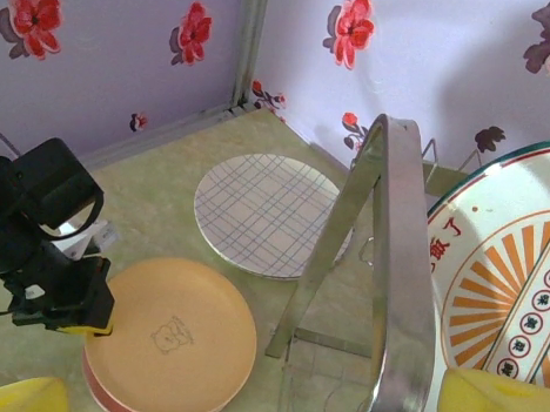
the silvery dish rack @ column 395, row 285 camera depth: 194 millimetres.
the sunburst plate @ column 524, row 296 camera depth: 242 millimetres.
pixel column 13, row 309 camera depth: 441 millimetres.
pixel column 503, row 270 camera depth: 259 millimetres.
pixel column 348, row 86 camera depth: 767 millimetres.
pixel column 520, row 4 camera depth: 539 millimetres.
